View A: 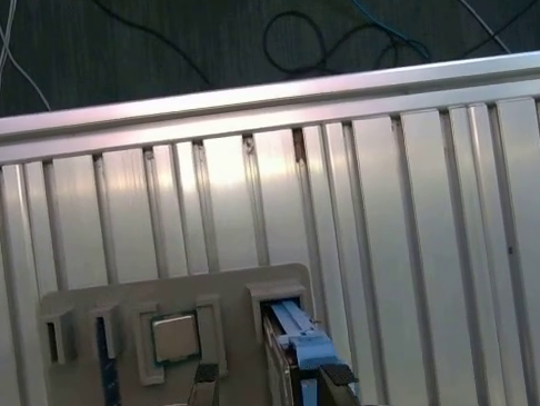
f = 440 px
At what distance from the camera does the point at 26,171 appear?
33.5 cm
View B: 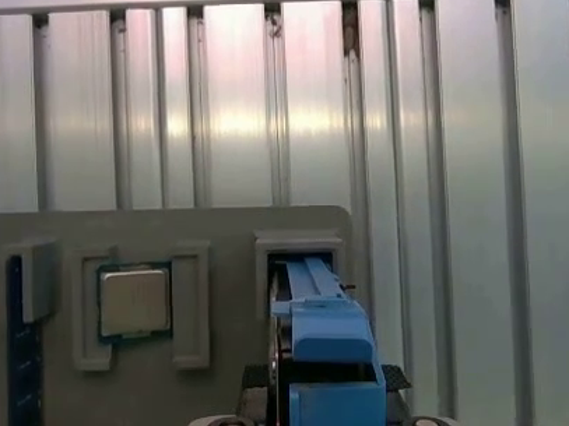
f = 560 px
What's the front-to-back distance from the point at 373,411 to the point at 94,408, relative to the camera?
15.1 cm
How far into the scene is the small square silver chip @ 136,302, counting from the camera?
26.6 cm
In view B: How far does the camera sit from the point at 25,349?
26.2 cm
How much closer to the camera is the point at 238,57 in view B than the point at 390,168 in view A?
7.8 cm
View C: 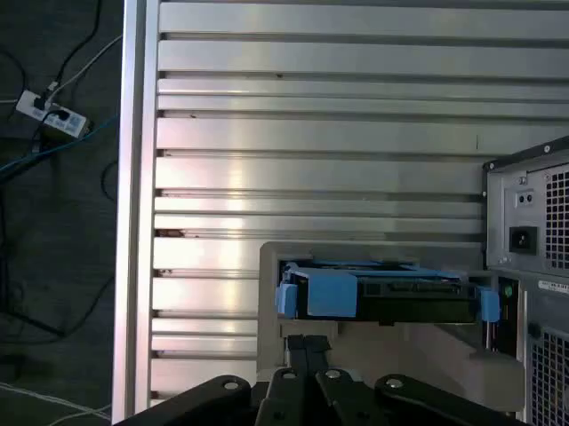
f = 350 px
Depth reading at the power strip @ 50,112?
116.1 cm
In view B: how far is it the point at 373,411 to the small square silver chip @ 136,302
16.8 cm
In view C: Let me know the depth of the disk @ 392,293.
19.3 cm
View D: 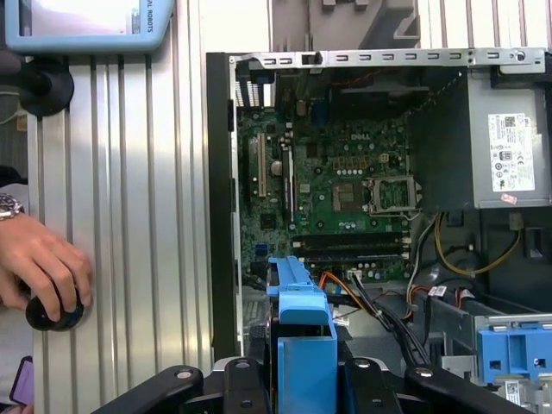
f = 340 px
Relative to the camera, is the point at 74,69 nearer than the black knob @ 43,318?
No
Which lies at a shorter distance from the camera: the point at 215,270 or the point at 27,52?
The point at 215,270
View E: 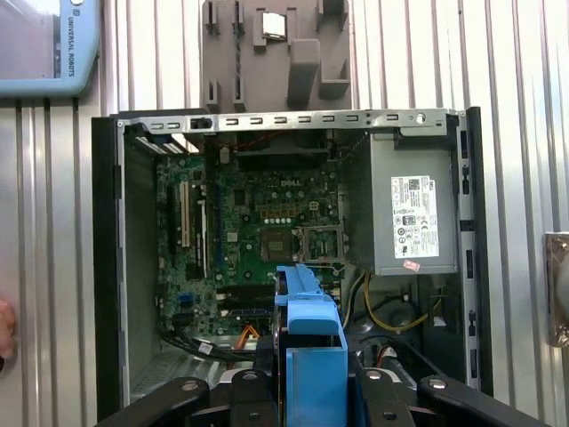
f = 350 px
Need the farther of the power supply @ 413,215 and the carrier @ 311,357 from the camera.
The power supply
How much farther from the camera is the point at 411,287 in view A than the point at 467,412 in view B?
6.7 cm
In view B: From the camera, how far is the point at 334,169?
28.5 cm
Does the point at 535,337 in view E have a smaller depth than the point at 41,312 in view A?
No
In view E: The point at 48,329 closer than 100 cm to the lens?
Yes
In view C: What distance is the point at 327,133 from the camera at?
35.4 cm
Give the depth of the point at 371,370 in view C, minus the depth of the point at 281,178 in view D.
-13.4 cm
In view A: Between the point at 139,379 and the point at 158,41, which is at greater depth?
The point at 158,41
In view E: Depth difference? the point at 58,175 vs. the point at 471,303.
16.8 cm
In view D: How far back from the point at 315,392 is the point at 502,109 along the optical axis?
22.1 cm
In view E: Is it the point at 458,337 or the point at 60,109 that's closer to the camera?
The point at 458,337
